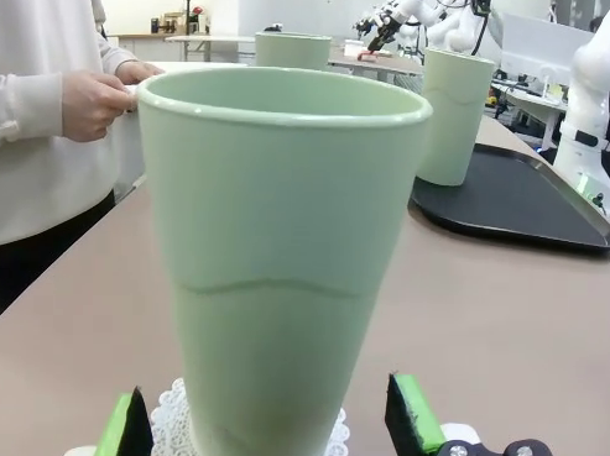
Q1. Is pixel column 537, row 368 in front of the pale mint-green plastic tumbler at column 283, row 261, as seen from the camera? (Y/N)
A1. N

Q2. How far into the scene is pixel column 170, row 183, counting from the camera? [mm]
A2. 109 millimeters

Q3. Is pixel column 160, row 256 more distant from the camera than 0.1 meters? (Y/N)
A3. Y

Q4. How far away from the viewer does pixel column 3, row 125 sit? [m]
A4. 0.401 meters

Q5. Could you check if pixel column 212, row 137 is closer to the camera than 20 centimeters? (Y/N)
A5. Y

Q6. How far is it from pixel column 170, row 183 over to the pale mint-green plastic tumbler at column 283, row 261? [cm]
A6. 3.5 centimeters

